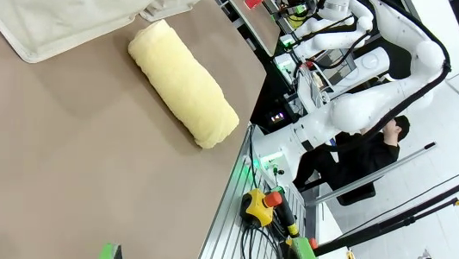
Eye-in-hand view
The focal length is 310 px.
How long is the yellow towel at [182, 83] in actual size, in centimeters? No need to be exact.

Approximately 21 centimeters.

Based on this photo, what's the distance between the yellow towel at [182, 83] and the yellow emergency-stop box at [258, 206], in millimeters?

Approximately 453 millimeters.

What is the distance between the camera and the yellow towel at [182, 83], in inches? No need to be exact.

Approximately 18 inches.

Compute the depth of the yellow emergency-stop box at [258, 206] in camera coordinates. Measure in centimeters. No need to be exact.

Approximately 80 centimeters.

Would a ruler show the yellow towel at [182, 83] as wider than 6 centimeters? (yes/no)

Yes.

